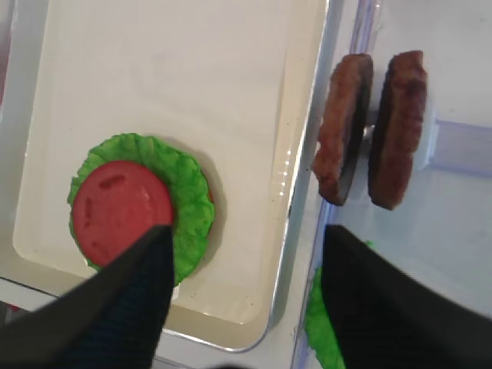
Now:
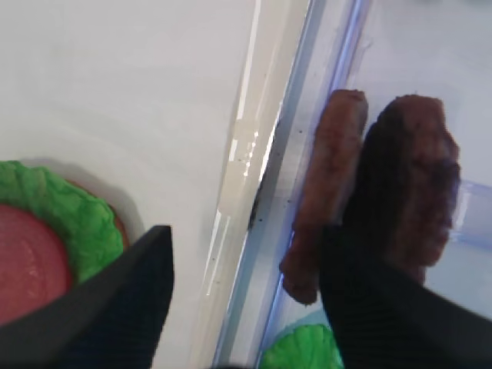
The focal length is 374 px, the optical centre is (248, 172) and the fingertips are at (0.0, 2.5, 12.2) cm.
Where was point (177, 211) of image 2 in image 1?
[244, 165]
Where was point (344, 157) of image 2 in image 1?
[346, 88]
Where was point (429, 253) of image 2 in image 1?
[410, 141]
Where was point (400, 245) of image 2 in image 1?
[391, 139]
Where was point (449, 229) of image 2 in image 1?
[421, 123]
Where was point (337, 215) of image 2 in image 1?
[345, 125]
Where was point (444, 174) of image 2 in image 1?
[414, 88]
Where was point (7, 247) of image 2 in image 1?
[130, 191]
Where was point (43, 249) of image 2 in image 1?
[154, 192]
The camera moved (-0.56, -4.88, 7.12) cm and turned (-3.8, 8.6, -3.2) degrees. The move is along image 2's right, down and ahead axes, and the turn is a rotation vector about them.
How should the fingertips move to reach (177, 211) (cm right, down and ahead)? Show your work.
Same point in image 1: (244, 165)
Lens distortion: small
With the camera's turn undone = (244, 165) rotated by (3.8, -8.6, 3.2) degrees = (188, 138)
Disparity in y = 138 - 211 = -73 px
Pixels from centre = 138 - 172 = -34 px
Depth = (focal length * move down - pixels from centre * move ahead) / disparity = (374 * (-4.88) - (-34) * 7.12) / (-73) = (-1825.12 - (-242.08)) / (-73) = -1583.04 / (-73) = 21.7 cm
Right of the camera = (x - centre x) * depth / focal length = (177 - 248) * 21.7 / 374 = -4.1 cm
Down from the camera = (y - centre y) * depth / focal length = (211 - 172) * 21.7 / 374 = 2.3 cm
Offset = (right, down, depth) - fingertips = (-4.1, 2.3, 21.7) - (0.0, 2.5, 12.2) = (-4.1, -0.2, 9.5) cm
Between the fingers? no
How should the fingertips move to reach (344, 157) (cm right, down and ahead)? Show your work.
Same point in image 1: (346, 88)
Lens distortion: small
With the camera's turn undone = (346, 88) rotated by (3.8, -8.6, 3.2) degrees = (294, 68)
Disparity in y = 68 - 157 = -89 px
Pixels from centre = 68 - 172 = -104 px
Depth = (focal length * move down - pixels from centre * move ahead) / disparity = (374 * (-4.88) - (-104) * 7.12) / (-89) = (-1825.12 - (-740.48)) / (-89) = -1084.64 / (-89) = 12.2 cm
Right of the camera = (x - centre x) * depth / focal length = (344 - 248) * 12.2 / 374 = 3.1 cm
Down from the camera = (y - centre y) * depth / focal length = (157 - 172) * 12.2 / 374 = -0.5 cm
Offset = (right, down, depth) - fingertips = (3.1, -0.5, 12.2) - (0.0, 2.5, 12.2) = (3.1, -3.0, 0.0) cm
Between the fingers? no
